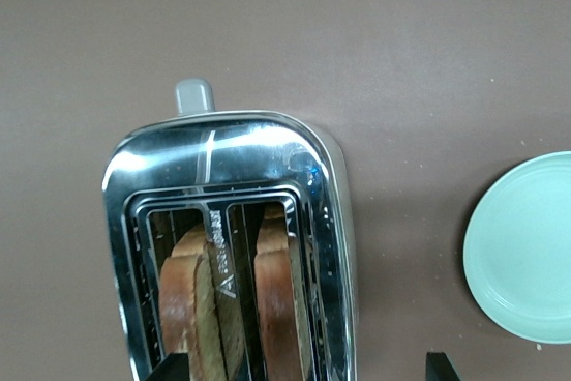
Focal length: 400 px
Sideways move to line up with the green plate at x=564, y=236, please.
24.9 centimetres to the right
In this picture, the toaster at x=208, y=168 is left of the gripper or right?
left
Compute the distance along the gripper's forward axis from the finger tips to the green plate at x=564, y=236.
25.2 centimetres
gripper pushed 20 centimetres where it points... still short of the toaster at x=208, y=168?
no
